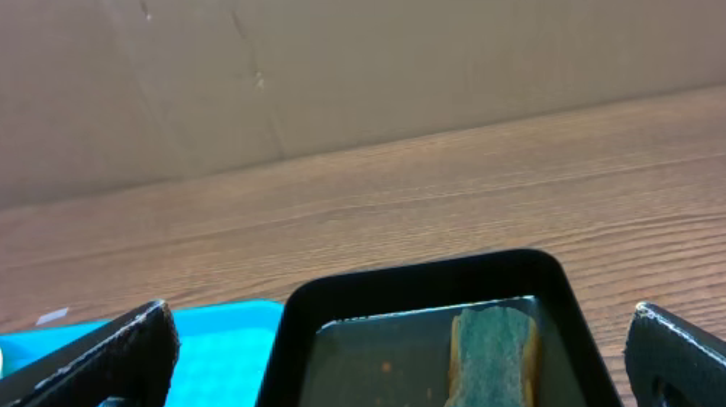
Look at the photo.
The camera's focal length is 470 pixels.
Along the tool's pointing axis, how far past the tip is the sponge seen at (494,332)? 14.1 cm
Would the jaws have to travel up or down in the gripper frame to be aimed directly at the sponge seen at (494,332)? down
